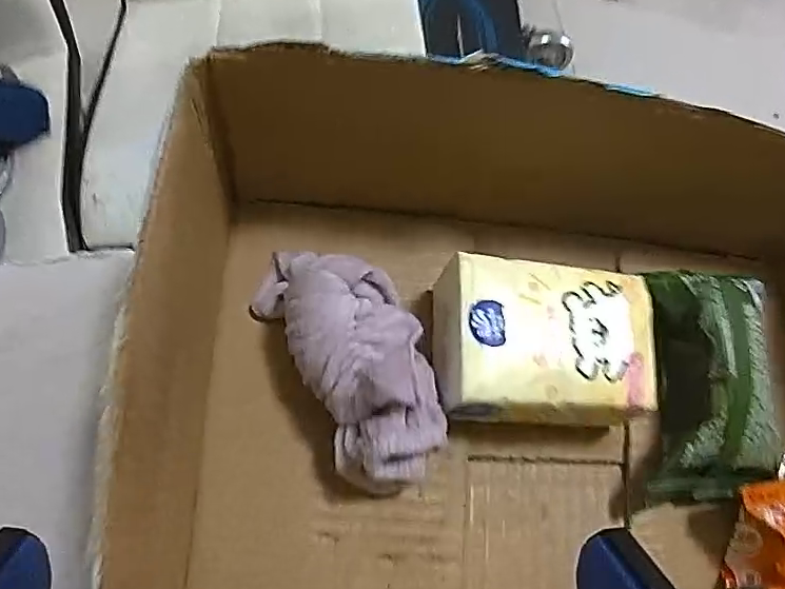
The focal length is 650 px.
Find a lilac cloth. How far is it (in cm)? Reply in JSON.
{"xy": [365, 381], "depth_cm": 23.6}
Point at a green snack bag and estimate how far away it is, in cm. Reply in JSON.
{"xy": [710, 390], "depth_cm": 24.7}
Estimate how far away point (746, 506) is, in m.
0.23
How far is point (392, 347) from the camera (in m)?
0.24
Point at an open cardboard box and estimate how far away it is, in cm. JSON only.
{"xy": [157, 427], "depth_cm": 21.4}
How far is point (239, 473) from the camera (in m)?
0.28
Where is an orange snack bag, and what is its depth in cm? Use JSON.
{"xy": [784, 558], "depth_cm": 22.6}
